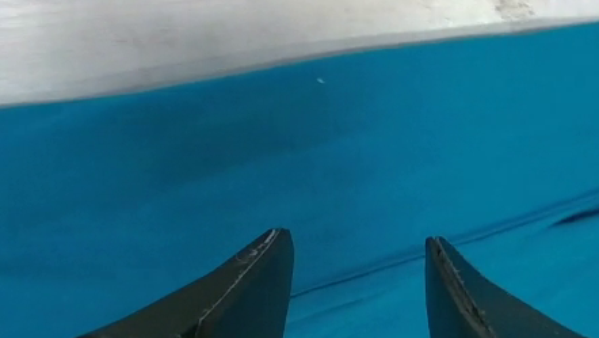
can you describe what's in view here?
a smooth blue surface that looks like fabric fills most of the view, with a few creases toward the lower right. a pale, whitish strip with some marks runs along the top. two dark gripper fingers poke in from the bottom, and they don't seem to be holding anything.
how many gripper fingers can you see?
two
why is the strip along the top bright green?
it's not green, it's whitish
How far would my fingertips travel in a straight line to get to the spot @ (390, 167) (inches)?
Approximately 2.3 inches.
